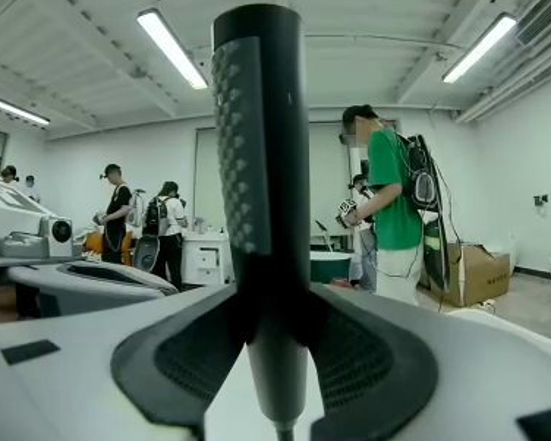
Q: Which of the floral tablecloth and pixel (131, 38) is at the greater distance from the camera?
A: can't see any floral tablecloth
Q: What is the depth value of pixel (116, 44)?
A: around 1.69 meters
